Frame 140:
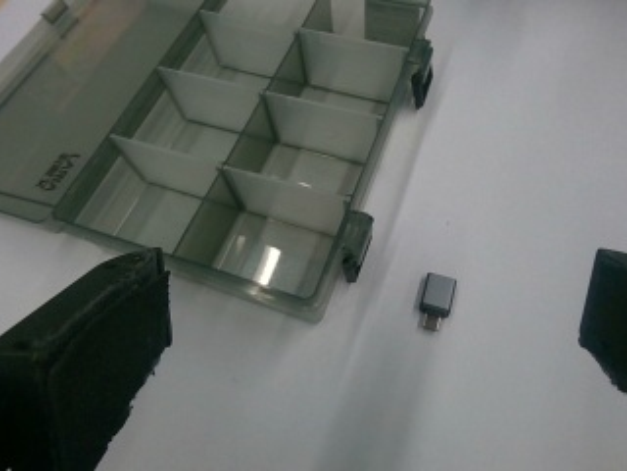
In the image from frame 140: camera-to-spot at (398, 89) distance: 221 mm
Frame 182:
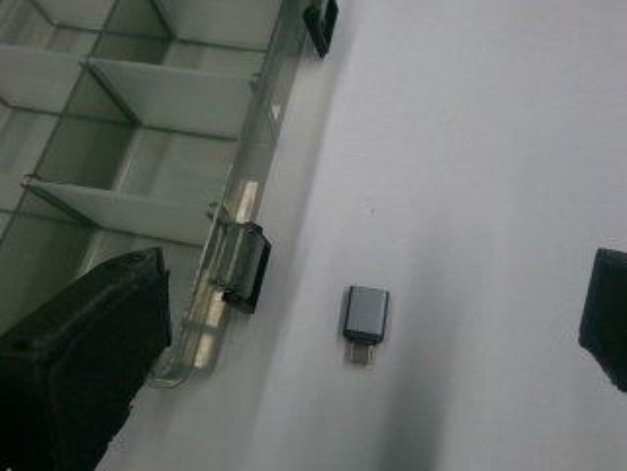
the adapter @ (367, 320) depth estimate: 150 mm
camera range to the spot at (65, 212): 157 mm
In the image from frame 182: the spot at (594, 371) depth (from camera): 144 mm
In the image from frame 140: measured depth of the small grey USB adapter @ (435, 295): 200 mm
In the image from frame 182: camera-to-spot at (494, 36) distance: 193 mm
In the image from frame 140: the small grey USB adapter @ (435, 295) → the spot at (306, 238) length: 72 mm
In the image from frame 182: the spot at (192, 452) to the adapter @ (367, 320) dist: 76 mm
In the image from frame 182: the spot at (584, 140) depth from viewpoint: 172 mm
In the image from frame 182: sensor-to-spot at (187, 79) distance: 152 mm
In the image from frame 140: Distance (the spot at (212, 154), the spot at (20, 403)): 216 mm
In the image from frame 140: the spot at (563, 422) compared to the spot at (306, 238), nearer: the spot at (563, 422)
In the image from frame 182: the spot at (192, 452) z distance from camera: 150 mm
